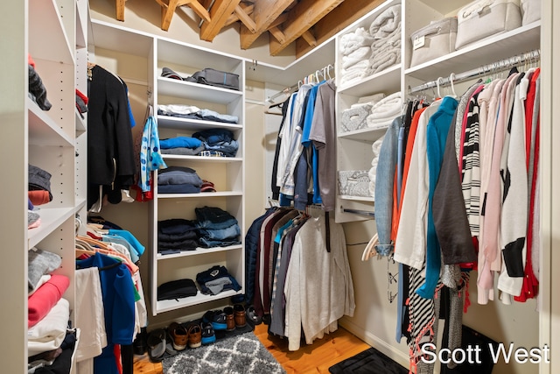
the white shelving unit at <202, 165> width (real) - 0.57 m.
true length of the pile of folded clothes at <195, 113> - 0.54 m.
camera-to-white shelving unit at <202, 165> distance - 2.43 m.
